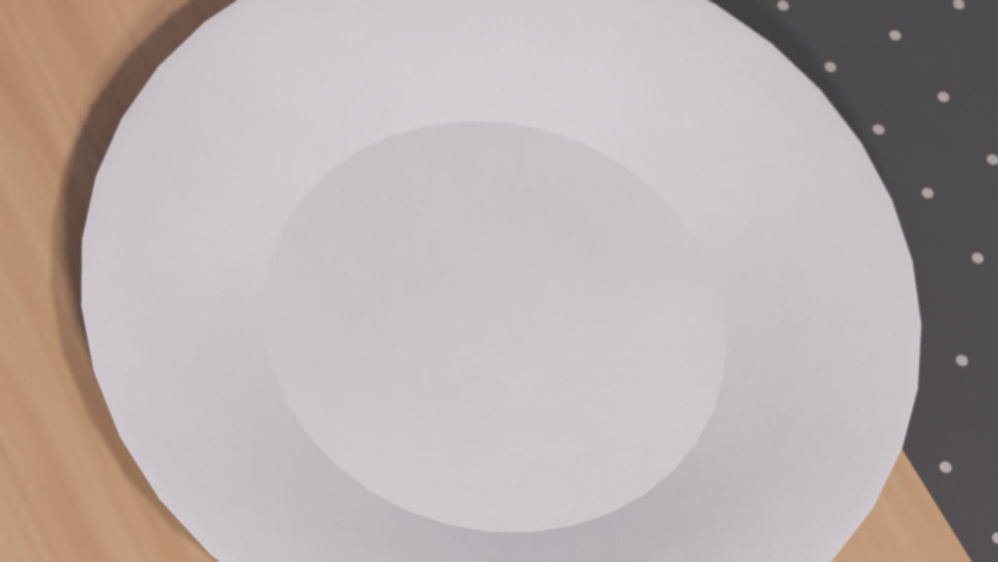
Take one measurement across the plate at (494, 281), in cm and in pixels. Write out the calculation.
Real size ≈ 16.6 cm
Opposite edges: (82, 281), (914, 281)
Apparent size = 914 - 82 = 832 px
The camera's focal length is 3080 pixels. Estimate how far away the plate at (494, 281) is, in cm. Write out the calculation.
Distance from the camera = focal length × real size / apparent size = 3080 × 16.6 / 832 = 61.5 cm
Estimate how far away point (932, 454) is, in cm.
62.1
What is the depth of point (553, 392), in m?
0.61
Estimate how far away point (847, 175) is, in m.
0.63
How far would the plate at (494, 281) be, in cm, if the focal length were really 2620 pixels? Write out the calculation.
Distance from the camera = focal length × real size / apparent size = 2620 × 16.6 / 832 = 52.3 cm
